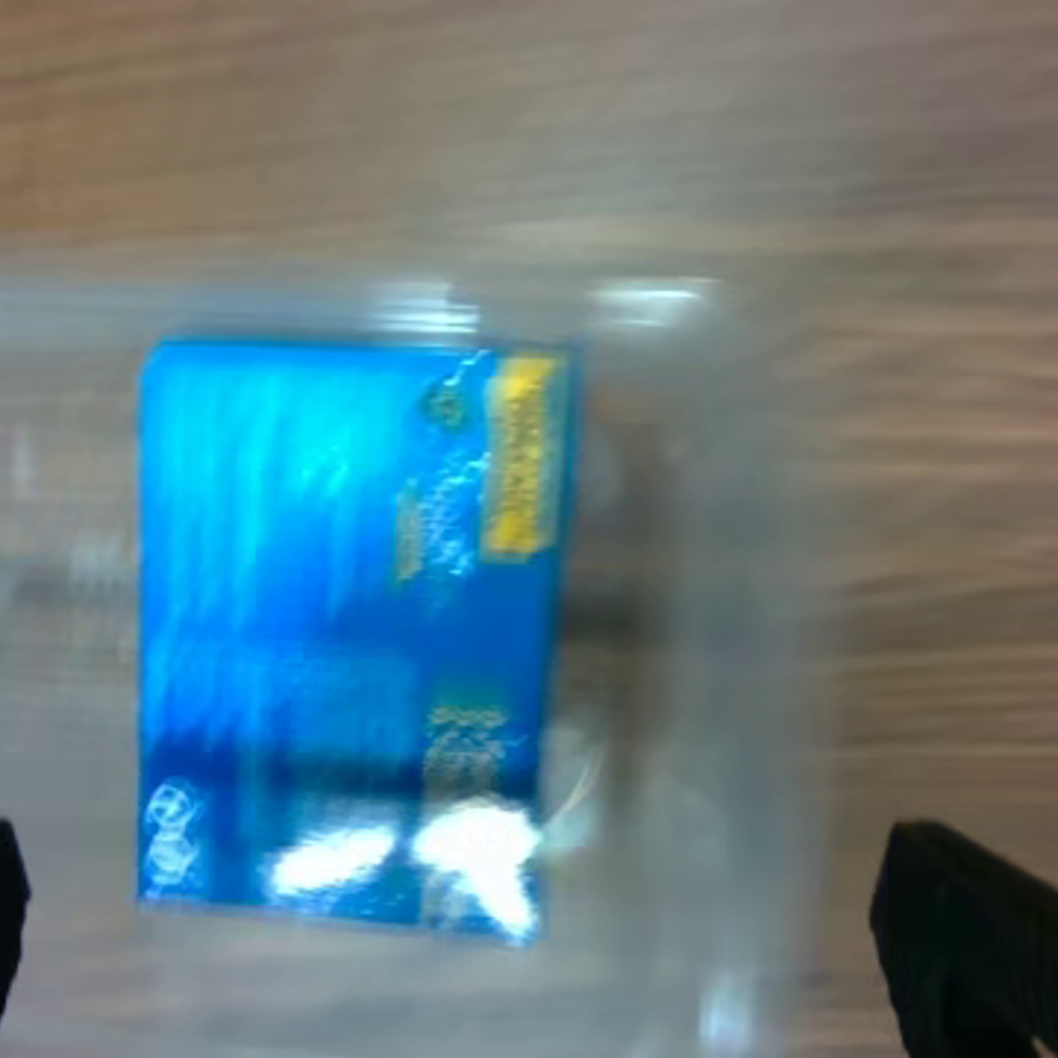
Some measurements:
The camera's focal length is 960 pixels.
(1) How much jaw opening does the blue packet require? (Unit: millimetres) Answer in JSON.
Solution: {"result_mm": 75}
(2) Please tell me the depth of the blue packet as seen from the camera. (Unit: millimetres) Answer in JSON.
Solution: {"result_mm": 167}
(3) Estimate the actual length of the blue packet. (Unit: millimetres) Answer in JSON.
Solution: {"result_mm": 107}
